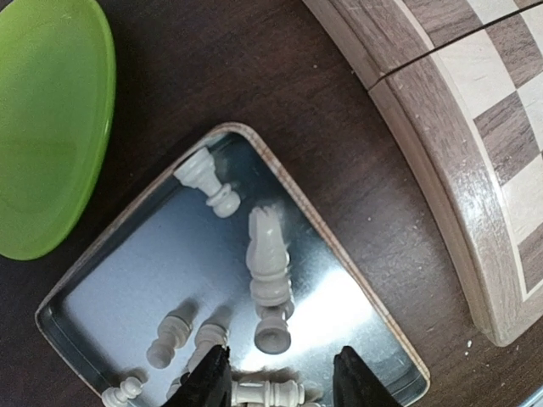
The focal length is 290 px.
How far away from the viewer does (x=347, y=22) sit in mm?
84

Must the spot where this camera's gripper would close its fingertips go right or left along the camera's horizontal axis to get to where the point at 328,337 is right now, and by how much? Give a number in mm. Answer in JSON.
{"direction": "right", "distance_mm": 23}

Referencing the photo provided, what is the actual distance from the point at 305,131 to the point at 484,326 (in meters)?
0.132

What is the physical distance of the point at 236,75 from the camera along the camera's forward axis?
111mm

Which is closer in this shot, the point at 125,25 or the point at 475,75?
the point at 475,75

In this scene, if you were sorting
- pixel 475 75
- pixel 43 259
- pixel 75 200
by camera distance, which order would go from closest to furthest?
pixel 475 75 < pixel 75 200 < pixel 43 259

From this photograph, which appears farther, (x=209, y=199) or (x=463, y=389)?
(x=463, y=389)

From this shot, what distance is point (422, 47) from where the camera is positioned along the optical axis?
0.082 m

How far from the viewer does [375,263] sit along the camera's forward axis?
0.402ft

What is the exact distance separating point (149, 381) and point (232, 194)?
0.407ft

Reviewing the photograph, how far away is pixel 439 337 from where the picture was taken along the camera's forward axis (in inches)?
5.08

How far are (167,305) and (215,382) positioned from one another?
2.50 inches

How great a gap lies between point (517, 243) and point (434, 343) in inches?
2.79

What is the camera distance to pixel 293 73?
11.0 cm

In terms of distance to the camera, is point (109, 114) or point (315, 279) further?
point (315, 279)

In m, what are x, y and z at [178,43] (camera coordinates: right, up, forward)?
(-0.045, 0.076, 0.108)

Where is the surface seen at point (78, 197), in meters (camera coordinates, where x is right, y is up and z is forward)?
(-0.087, 0.006, 0.103)

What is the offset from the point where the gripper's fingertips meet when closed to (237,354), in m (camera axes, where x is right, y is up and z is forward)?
(-0.022, -0.019, 0.037)

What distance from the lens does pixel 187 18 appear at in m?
0.106

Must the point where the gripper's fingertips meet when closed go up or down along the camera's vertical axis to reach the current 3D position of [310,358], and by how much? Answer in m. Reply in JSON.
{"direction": "down", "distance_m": 0.020}

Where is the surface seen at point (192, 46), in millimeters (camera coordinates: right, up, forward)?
(-39, 73, 108)

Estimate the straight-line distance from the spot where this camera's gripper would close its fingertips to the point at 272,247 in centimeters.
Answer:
4.2

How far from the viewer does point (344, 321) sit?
0.412 feet

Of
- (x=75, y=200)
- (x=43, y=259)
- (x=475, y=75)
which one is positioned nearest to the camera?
(x=475, y=75)

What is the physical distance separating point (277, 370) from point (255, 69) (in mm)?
144

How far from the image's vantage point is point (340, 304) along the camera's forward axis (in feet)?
0.406

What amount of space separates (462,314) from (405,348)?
0.041 metres
